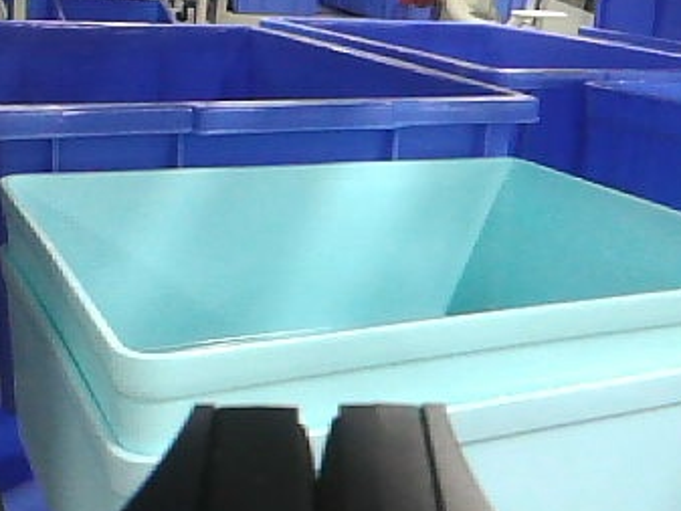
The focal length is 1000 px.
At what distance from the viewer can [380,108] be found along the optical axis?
55.9 centimetres

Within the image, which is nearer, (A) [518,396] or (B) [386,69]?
(A) [518,396]

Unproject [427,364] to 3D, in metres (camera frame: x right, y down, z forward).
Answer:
(0.029, 0.036, 0.338)

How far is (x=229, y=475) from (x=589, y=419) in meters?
0.30

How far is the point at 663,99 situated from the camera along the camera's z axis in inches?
29.21

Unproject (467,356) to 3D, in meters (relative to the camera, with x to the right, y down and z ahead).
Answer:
(0.043, 0.034, 0.346)

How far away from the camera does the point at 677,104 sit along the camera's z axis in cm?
73.0

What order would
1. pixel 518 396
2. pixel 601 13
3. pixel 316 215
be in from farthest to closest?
pixel 601 13 > pixel 316 215 > pixel 518 396

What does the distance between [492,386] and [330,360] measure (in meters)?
0.07

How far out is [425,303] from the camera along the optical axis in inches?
24.32

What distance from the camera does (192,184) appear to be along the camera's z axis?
1.676 feet

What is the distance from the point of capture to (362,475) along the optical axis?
0.10m

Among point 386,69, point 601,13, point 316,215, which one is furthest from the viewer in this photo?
point 601,13

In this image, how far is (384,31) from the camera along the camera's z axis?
1140 mm

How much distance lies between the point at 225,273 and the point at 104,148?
0.310ft

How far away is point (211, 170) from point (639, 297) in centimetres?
23.2

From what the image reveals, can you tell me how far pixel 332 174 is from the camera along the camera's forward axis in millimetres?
552

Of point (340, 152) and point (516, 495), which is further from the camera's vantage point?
point (340, 152)

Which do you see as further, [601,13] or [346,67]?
[601,13]

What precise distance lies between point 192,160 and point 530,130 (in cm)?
39.5

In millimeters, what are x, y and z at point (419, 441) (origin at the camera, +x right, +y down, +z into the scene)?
(8, 20, 109)

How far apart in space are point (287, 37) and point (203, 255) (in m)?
0.41

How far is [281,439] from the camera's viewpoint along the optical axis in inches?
4.32
